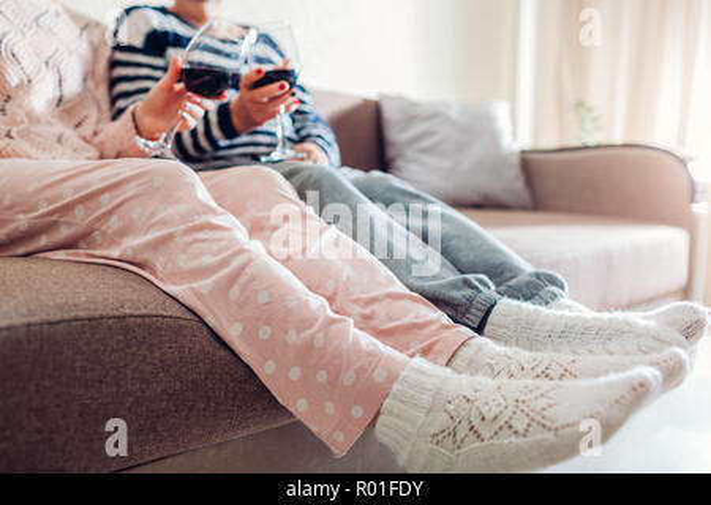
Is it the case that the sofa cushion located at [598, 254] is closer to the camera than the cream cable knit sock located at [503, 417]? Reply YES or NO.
NO

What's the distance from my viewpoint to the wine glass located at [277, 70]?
47.0 inches

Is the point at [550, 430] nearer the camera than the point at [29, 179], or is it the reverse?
the point at [550, 430]

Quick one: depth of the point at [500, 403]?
35.5 inches

